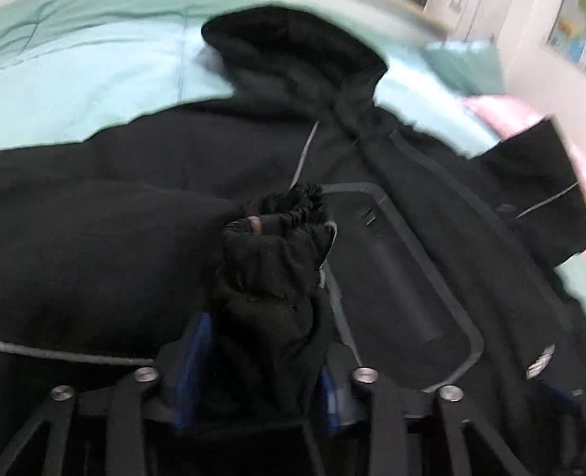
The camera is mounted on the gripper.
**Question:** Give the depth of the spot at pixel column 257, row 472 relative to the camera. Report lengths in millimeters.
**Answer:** It's 80 mm away.

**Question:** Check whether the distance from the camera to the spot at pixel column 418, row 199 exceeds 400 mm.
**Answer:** Nope.

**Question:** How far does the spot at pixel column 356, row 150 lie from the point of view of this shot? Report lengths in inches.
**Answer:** Maybe 10.4 in.

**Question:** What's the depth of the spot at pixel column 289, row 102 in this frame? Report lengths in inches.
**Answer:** Looks like 10.2 in.

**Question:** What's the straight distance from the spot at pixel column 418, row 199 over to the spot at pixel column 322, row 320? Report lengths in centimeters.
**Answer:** They're about 19.6 cm apart.

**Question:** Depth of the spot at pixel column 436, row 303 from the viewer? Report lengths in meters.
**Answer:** About 0.179 m from the camera.

